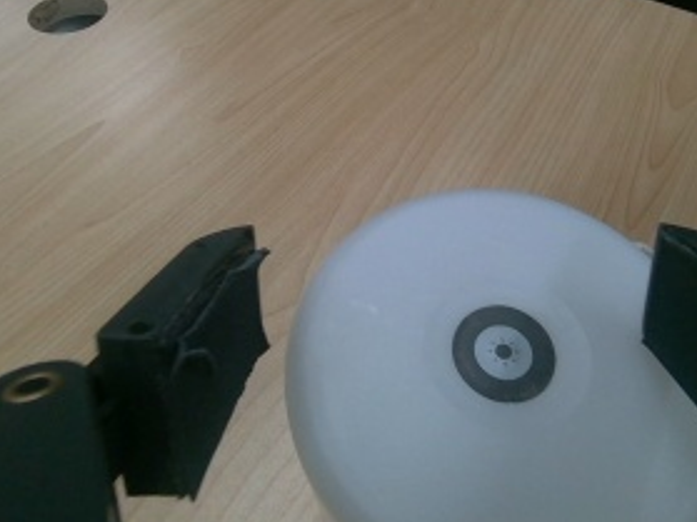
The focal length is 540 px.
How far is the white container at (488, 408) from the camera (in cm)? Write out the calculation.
Physical size ≈ 7.0 cm
Edge pixels: (288, 358), (653, 358)
Size in the image = 653 − 288 = 365 px
Distance = focal length × physical size ÷ size in the image = 540 × 7.0 ÷ 365 = 10.4 cm
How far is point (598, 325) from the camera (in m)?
0.11
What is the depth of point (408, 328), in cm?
10.6
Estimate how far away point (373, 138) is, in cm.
30.4
